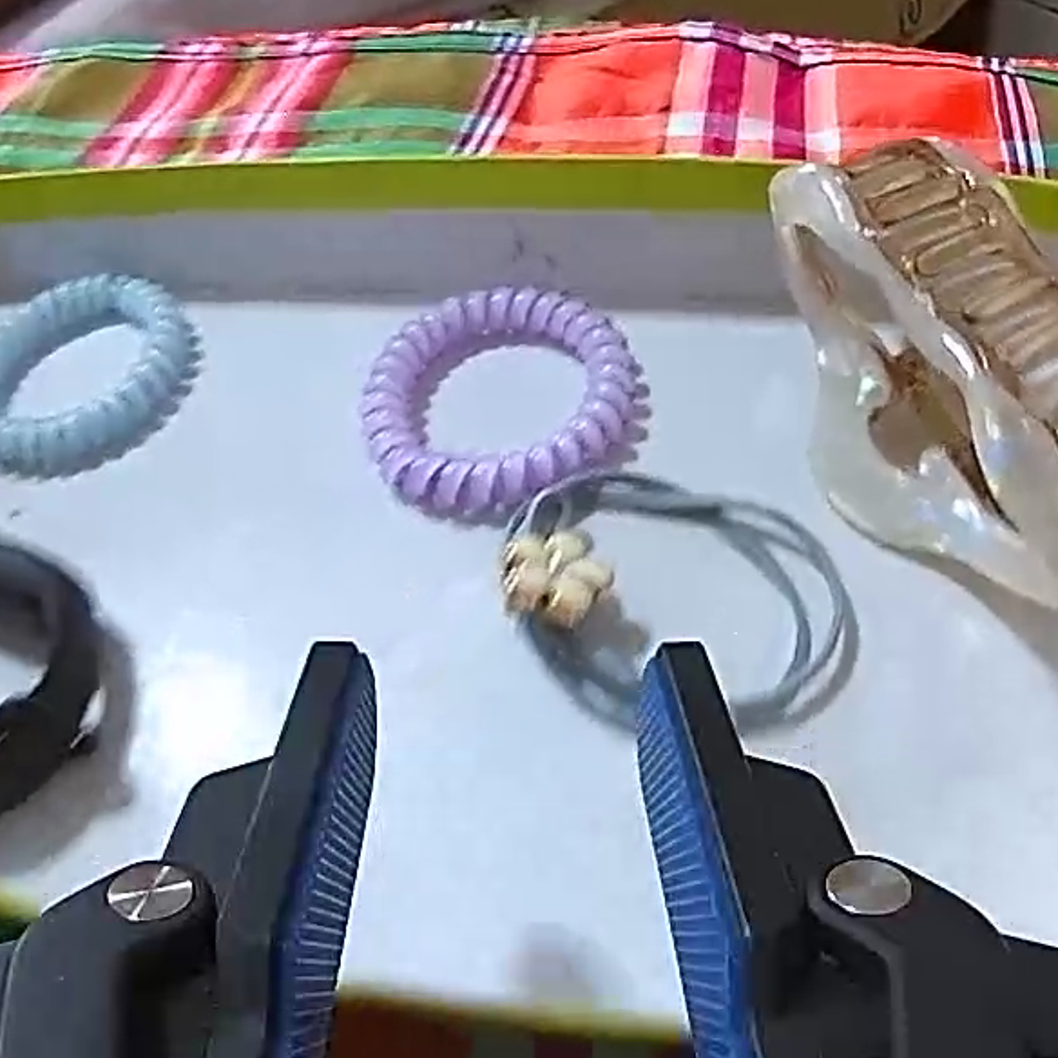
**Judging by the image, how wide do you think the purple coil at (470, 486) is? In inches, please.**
2.0in

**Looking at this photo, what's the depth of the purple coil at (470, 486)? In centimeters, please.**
19.2cm

